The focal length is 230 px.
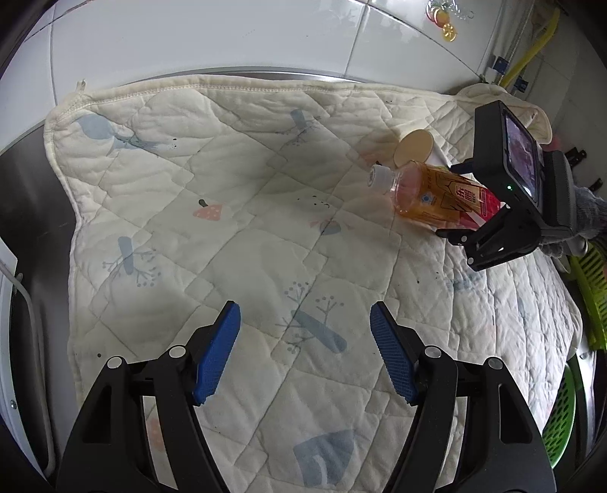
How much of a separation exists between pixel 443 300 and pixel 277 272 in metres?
0.160

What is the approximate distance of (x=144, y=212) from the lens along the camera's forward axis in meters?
0.182

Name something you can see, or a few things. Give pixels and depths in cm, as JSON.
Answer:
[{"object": "quilt-covered bench", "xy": [235, 212], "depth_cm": 20.6}]

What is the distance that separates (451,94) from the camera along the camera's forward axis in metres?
0.317

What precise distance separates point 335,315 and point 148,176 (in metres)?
0.206

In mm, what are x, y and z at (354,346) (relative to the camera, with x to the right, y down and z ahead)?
(35, 73, 154)

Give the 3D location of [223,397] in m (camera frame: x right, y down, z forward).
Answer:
(-0.050, 0.092, 0.113)

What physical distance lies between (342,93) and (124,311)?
0.278m

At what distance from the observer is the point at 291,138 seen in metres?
0.234

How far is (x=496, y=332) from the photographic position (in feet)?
0.597

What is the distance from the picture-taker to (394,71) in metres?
0.244

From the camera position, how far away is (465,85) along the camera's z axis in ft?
1.003

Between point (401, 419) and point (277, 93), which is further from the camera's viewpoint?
point (277, 93)

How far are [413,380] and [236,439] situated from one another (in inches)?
4.33

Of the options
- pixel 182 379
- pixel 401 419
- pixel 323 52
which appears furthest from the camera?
pixel 323 52

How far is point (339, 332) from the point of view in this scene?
15.8 centimetres

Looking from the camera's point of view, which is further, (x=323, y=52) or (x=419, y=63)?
(x=419, y=63)

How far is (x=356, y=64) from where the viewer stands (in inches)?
8.70
